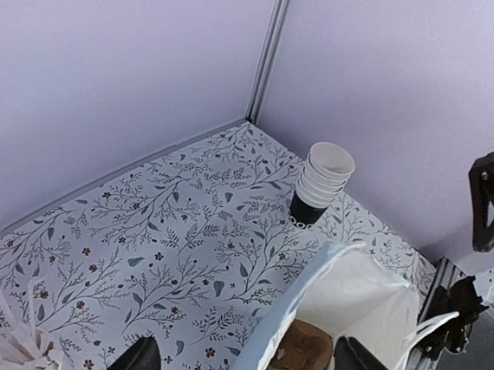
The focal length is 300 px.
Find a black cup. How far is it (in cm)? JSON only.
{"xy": [303, 214], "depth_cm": 59.7}
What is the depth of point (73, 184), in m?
0.581
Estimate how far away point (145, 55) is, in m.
0.519
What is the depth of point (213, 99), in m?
0.765
